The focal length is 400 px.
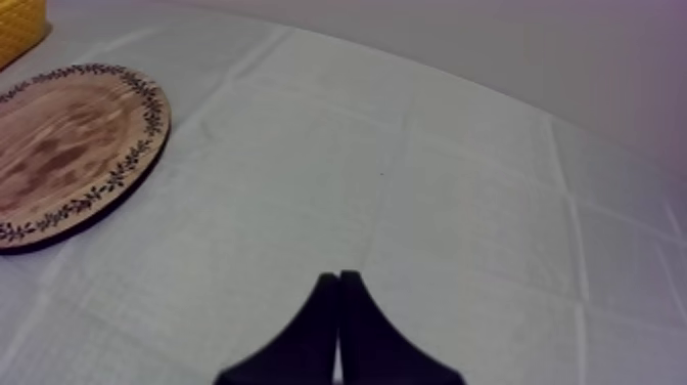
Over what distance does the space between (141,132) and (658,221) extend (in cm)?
68.5

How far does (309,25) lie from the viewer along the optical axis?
598 millimetres

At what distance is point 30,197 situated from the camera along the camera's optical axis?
27.4cm

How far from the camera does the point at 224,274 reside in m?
0.286

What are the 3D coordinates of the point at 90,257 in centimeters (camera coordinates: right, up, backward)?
(-20.8, -5.0, -26.0)

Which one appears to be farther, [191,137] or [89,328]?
[191,137]

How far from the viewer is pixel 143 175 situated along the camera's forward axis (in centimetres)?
32.8

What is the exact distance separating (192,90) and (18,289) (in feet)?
0.980

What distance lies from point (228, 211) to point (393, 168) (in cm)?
17.5

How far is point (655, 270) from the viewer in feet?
1.288

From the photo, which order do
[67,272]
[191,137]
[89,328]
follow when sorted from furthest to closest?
[191,137]
[67,272]
[89,328]

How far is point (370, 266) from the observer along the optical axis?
0.323 m

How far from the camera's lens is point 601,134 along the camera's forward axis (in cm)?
59.4

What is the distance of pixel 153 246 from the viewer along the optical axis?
286mm

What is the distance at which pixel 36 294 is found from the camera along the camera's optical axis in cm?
22.3

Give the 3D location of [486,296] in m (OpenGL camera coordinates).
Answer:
(0.114, -0.089, -0.325)

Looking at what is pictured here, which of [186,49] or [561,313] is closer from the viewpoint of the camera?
[561,313]

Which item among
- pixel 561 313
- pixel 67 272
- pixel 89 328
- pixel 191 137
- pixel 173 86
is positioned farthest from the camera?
pixel 173 86

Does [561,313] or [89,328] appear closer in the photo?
[89,328]

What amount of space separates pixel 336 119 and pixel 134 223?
253 millimetres

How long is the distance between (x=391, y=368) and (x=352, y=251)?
0.868ft

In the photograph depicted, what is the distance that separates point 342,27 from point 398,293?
449 millimetres

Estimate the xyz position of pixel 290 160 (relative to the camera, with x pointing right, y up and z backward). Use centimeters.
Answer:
(-6.4, 3.4, -39.1)
